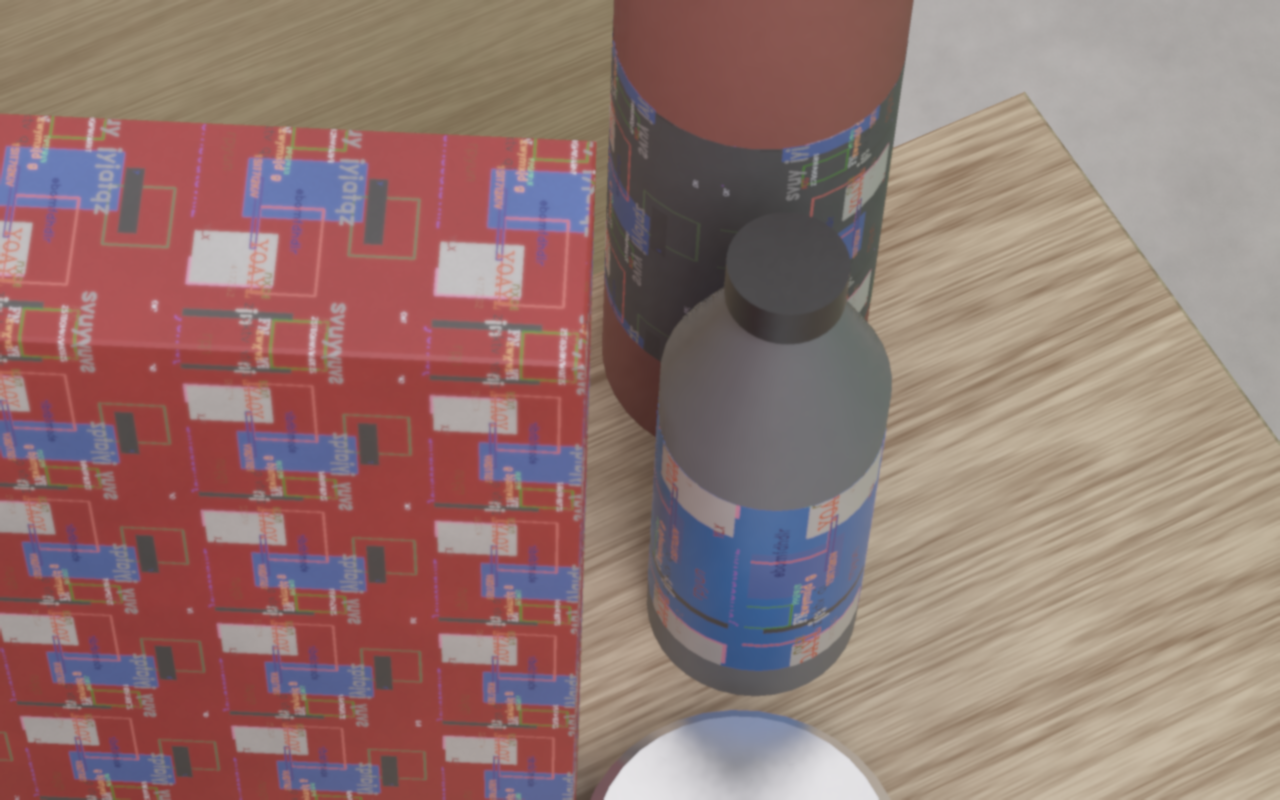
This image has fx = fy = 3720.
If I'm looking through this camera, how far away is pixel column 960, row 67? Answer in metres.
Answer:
2.276 meters
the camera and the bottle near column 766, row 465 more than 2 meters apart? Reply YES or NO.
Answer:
NO
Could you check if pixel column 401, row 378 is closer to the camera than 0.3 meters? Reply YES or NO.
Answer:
NO
